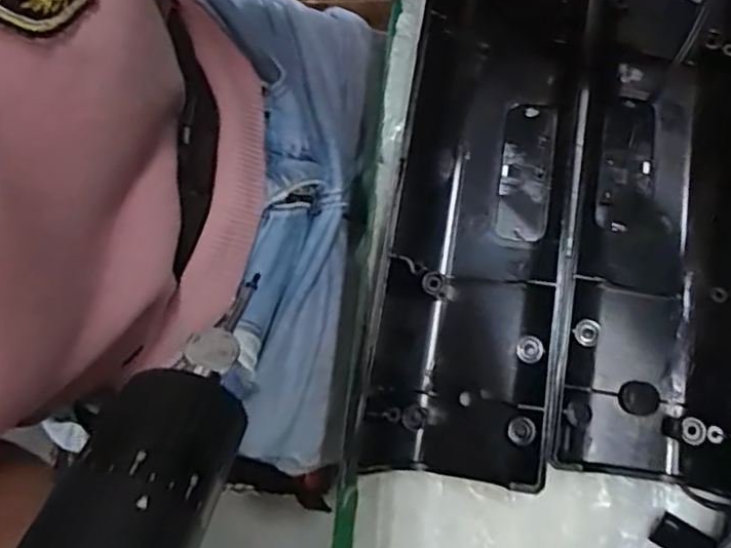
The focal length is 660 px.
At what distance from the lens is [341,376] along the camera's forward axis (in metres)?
0.49

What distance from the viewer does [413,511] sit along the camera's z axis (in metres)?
0.27

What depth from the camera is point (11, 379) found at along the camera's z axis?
0.27 metres

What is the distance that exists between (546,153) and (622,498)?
14.1 cm

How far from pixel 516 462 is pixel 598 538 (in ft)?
0.13

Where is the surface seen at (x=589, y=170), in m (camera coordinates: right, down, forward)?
(0.096, -0.044, 0.267)

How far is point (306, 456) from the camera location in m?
0.51

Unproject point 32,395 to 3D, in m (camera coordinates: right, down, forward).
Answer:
(-0.123, 0.044, 0.289)

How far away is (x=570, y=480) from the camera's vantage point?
0.833ft

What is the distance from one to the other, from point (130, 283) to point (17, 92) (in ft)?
0.40

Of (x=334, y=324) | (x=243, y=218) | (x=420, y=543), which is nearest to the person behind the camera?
(x=420, y=543)

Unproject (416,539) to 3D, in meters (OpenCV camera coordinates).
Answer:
(0.022, 0.099, 0.265)

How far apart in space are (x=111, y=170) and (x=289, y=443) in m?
0.27

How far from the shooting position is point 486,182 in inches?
10.96

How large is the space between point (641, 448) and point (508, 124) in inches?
5.58

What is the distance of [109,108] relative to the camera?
0.918 ft

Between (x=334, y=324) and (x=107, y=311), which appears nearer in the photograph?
(x=107, y=311)

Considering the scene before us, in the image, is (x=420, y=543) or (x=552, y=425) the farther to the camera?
(x=420, y=543)

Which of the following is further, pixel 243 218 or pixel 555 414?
pixel 243 218

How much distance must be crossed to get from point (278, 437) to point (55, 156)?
11.74 inches

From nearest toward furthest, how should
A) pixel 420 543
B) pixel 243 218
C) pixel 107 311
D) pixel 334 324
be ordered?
pixel 420 543 → pixel 107 311 → pixel 243 218 → pixel 334 324

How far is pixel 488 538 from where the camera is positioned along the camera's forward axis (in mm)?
258

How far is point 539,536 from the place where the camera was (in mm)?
253
